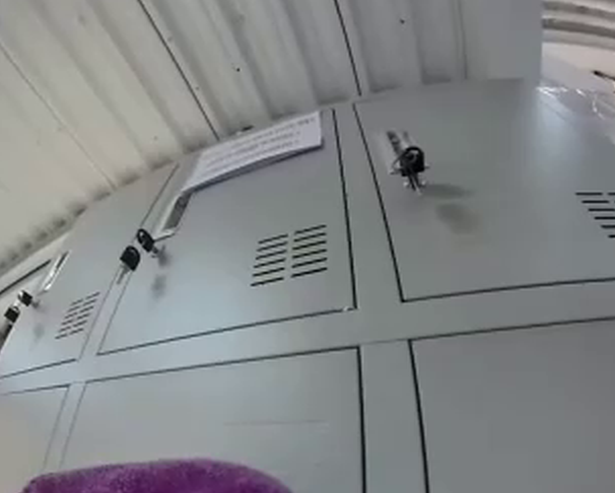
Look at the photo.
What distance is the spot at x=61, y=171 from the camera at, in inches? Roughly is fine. Approx. 64 in
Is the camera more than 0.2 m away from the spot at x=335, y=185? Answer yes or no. Yes
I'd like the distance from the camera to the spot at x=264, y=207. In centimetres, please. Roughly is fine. Approx. 34 cm
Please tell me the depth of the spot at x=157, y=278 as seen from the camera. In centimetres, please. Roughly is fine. Approx. 31 cm
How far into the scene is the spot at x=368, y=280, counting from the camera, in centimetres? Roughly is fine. Approx. 22 cm
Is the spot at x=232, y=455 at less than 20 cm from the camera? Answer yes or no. Yes
